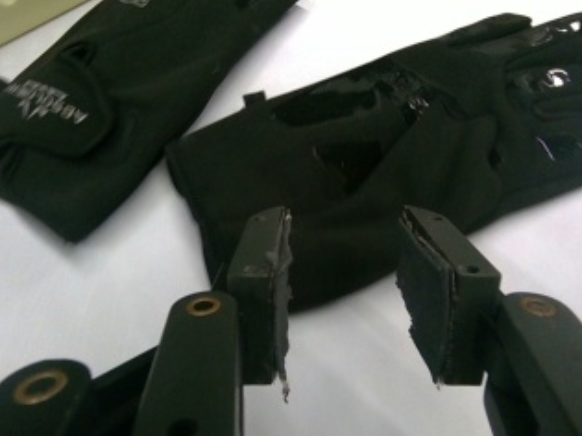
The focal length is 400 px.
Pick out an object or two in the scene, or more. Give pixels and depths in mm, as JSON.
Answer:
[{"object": "black glove", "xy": [418, 152], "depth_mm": 161}]

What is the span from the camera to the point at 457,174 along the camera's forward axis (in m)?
0.16

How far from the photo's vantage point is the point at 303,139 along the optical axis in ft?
0.55

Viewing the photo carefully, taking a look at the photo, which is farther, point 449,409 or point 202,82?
point 202,82

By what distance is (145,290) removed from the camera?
0.15 metres

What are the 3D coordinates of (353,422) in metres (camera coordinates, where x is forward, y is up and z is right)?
(0.128, -0.066, 0.020)

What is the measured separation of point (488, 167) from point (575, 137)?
41 millimetres

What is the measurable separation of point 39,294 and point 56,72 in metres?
0.09

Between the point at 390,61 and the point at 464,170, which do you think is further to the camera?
the point at 390,61

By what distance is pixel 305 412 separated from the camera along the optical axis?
5.13 inches

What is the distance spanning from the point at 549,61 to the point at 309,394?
17.9 centimetres

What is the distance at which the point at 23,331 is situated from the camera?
14.8cm

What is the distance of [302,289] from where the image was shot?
0.13m

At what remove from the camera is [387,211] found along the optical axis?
0.15m

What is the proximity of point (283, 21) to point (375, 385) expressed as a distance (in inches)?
7.51

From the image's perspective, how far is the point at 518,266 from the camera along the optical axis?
5.92 inches

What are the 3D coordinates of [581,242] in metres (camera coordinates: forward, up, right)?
(0.154, -0.010, 0.116)

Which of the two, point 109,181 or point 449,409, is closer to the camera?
point 449,409
